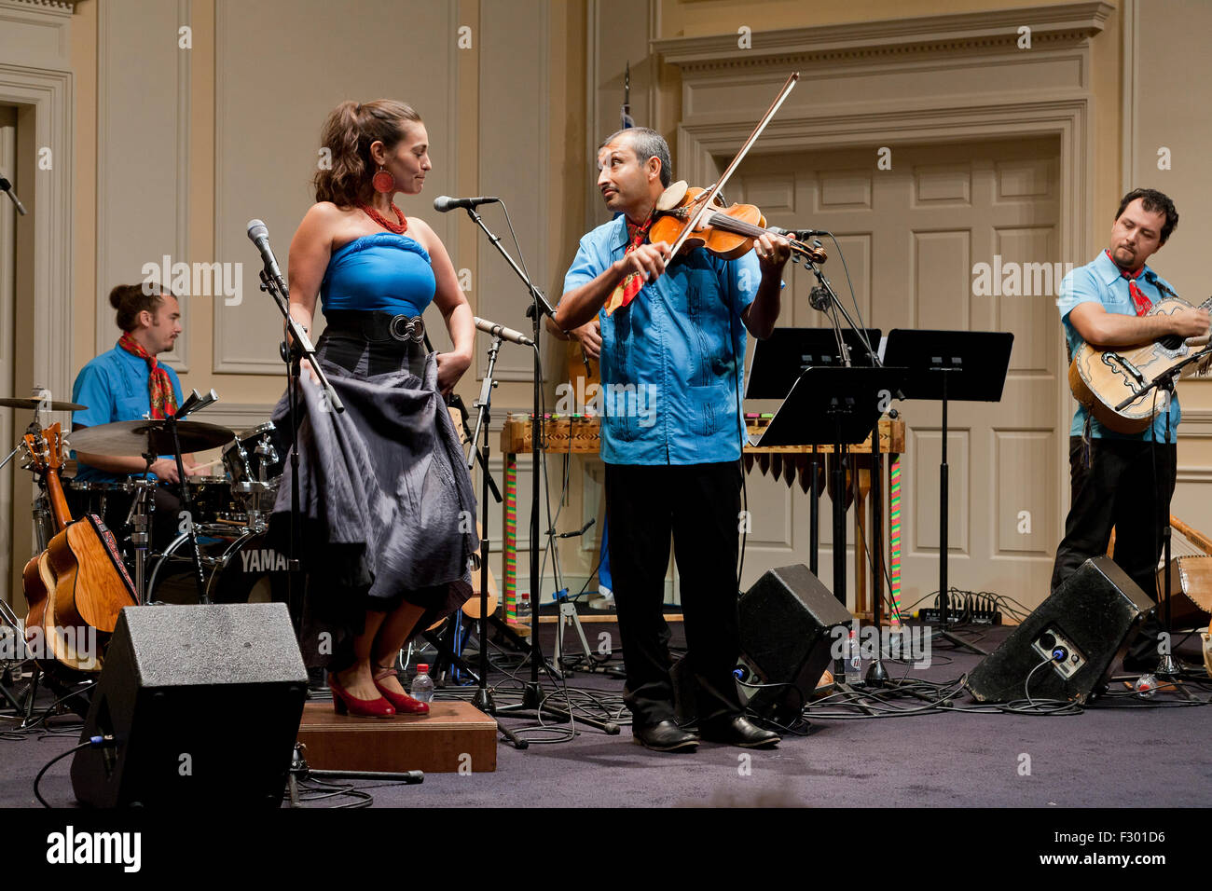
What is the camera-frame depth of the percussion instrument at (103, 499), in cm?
560.5
